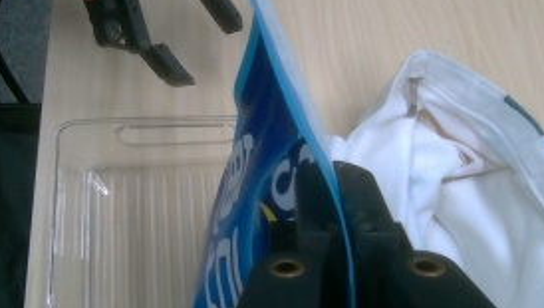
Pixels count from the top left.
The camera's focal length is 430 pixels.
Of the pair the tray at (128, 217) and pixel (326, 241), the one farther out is the tray at (128, 217).
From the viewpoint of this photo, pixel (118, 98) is 0.382 metres away.
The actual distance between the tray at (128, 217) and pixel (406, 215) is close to 0.217 metres.
